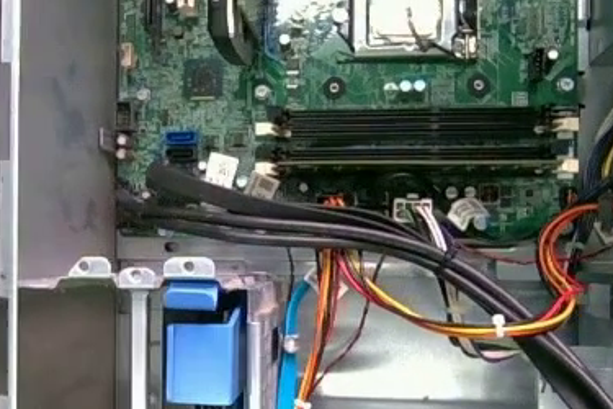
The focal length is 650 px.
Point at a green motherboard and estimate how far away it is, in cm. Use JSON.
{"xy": [350, 26], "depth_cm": 33.9}
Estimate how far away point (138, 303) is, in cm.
21.5
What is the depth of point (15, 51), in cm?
20.9
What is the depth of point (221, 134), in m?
0.351
